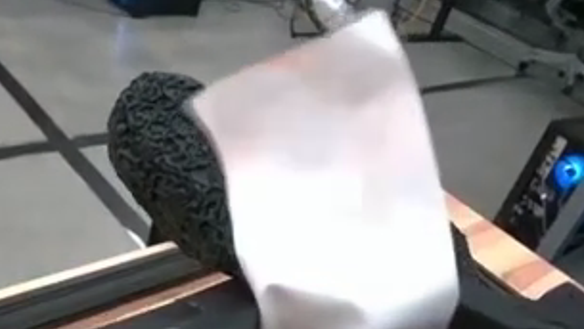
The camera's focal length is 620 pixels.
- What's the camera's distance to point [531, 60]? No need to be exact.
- 430 cm
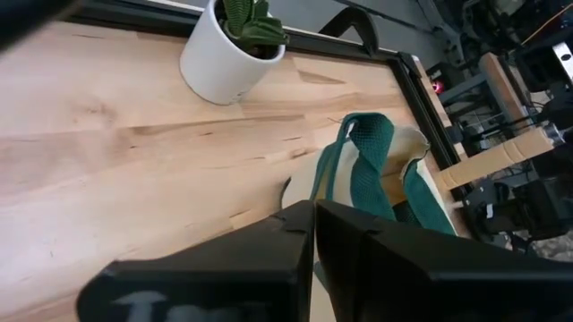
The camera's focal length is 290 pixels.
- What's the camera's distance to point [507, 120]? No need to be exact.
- 147 cm
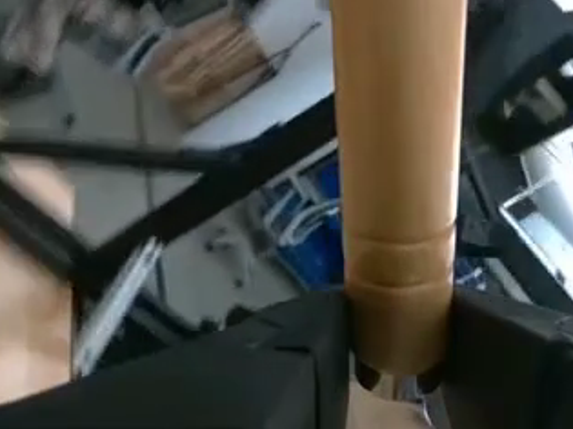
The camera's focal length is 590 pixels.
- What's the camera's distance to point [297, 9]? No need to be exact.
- 472 cm
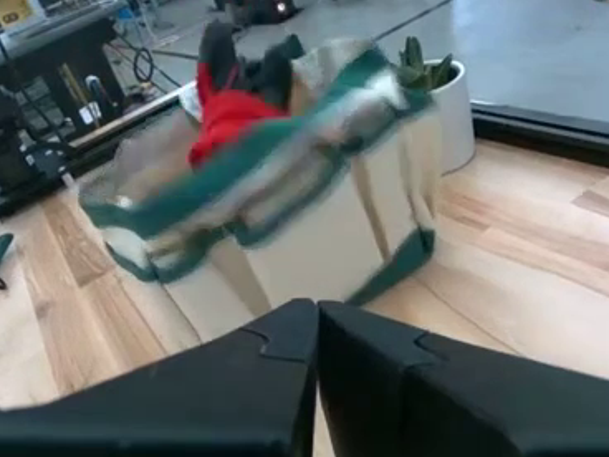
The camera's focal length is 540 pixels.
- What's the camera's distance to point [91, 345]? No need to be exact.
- 40 cm
